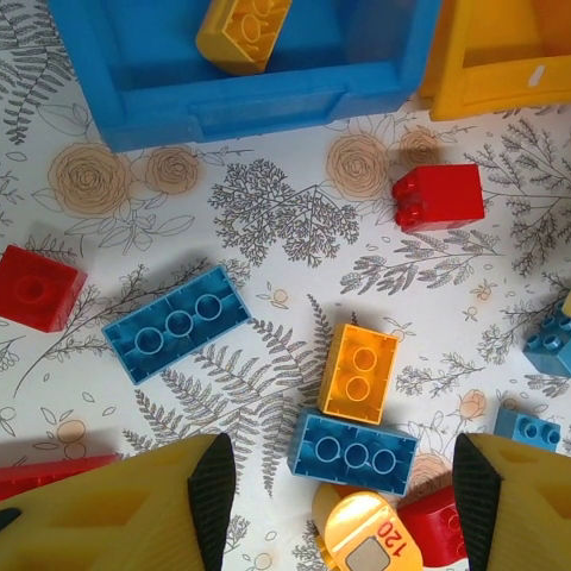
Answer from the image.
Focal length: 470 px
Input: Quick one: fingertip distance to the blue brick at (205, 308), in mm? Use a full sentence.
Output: The gap from the gripper tips to the blue brick at (205, 308) is around 157 millimetres.
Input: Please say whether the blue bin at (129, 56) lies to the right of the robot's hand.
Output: no
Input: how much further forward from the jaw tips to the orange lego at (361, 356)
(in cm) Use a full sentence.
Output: In the gripper's forward direction, the gap from the tips to the orange lego at (361, 356) measures 14.2 centimetres.
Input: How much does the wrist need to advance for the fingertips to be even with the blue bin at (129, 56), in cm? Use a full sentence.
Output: The blue bin at (129, 56) lies ahead of the gripper tips, along the gripper axis, by 20.6 centimetres.
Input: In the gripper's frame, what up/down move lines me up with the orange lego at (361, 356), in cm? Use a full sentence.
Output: The gripper's vertical error to the orange lego at (361, 356), expressed in its own frame, is 7.3 centimetres down.
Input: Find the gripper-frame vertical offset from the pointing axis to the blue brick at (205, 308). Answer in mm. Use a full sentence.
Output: The up/down offset of the blue brick at (205, 308) from the tool axis, in the end effector's frame, is 40 millimetres down.
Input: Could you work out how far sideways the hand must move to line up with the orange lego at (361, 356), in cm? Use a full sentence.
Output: With respect to the gripper tips, the lateral displacement of the orange lego at (361, 356) is 1.2 centimetres right.
